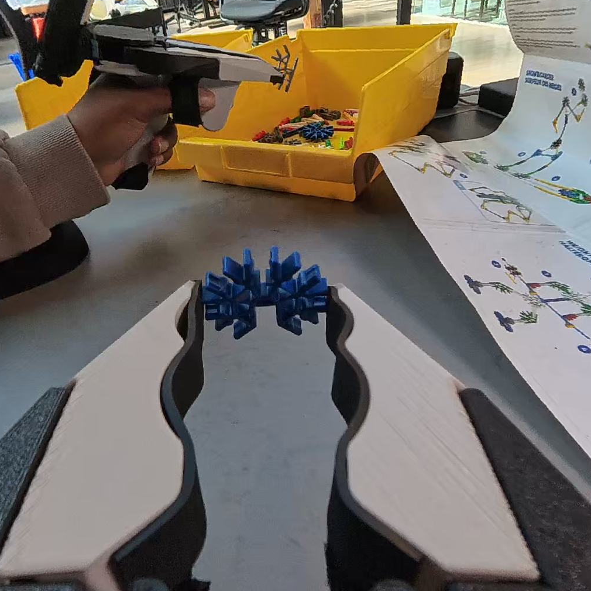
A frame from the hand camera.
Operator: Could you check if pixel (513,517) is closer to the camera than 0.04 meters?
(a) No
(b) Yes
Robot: (a) No
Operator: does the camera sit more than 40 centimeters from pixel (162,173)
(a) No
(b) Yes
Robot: (b) Yes
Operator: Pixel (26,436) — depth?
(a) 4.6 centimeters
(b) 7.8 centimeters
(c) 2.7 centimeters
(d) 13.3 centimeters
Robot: (b) 7.8 centimeters
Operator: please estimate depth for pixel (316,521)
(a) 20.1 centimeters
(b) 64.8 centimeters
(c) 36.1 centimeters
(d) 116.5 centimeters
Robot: (a) 20.1 centimeters
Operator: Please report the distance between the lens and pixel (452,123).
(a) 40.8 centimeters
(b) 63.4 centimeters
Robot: (b) 63.4 centimeters
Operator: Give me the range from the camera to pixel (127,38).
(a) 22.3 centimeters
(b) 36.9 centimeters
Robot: (b) 36.9 centimeters
